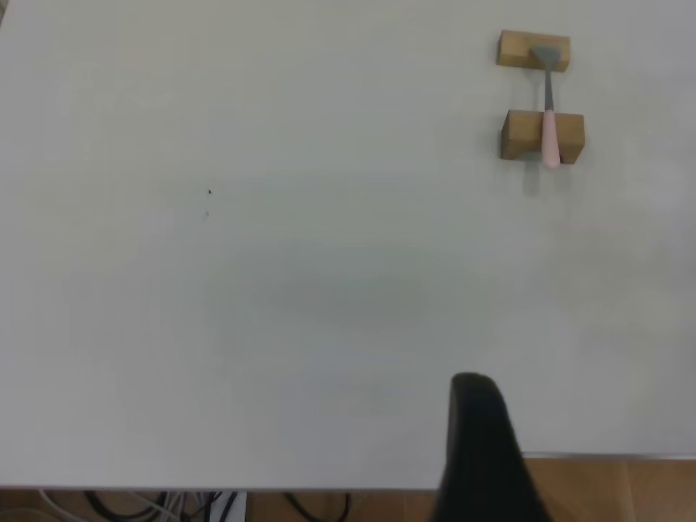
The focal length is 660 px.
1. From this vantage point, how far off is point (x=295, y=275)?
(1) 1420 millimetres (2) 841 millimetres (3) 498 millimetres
(3)
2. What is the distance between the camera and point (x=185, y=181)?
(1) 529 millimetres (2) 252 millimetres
(1)
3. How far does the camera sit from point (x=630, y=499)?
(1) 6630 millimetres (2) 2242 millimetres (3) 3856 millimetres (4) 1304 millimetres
(4)
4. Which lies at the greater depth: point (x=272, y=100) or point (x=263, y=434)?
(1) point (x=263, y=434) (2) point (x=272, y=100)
(2)
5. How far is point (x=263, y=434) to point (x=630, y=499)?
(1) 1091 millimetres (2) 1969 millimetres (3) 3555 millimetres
(1)
